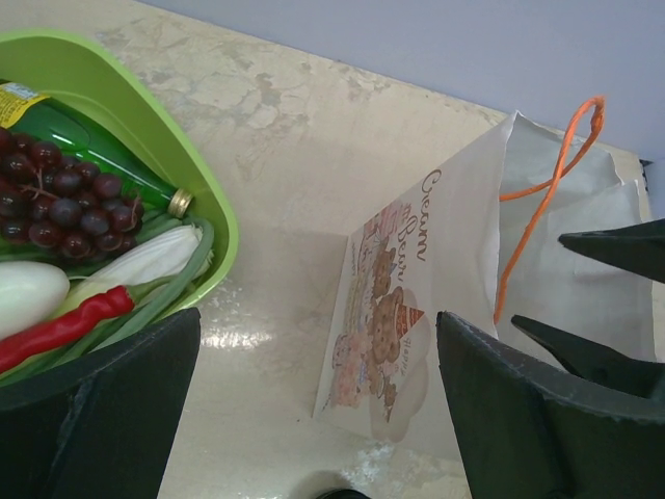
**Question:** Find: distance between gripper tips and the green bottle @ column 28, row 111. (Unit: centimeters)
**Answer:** 34.1 centimeters

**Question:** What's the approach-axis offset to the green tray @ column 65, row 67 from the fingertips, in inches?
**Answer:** 11.7 inches

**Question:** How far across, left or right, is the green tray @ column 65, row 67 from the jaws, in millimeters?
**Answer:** left 244 millimeters

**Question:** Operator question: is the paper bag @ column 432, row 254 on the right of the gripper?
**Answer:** yes

